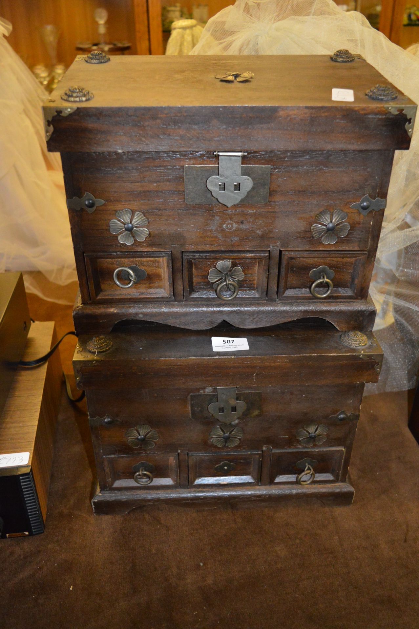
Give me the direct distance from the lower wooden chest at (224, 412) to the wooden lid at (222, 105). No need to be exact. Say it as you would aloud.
Thirty-five centimetres
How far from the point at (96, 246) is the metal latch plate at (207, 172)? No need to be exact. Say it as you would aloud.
Fourteen centimetres
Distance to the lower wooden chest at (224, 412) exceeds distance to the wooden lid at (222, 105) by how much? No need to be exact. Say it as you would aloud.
Fifteen centimetres
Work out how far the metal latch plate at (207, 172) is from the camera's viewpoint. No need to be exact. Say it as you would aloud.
Eighty-eight centimetres
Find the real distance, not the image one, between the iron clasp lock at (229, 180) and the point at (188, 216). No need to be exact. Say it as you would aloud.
Six centimetres
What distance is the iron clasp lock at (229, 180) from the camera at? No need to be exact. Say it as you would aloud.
Eighty-eight centimetres
